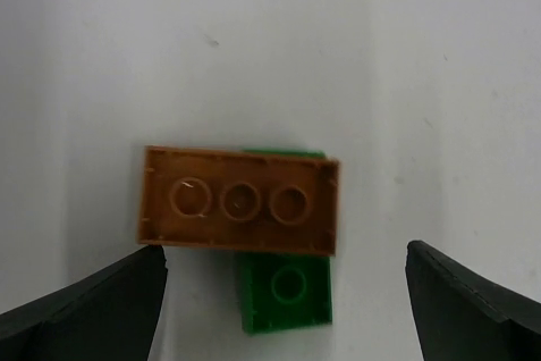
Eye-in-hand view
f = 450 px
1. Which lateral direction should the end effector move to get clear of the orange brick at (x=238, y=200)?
Right.
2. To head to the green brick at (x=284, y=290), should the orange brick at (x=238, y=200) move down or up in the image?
Down.
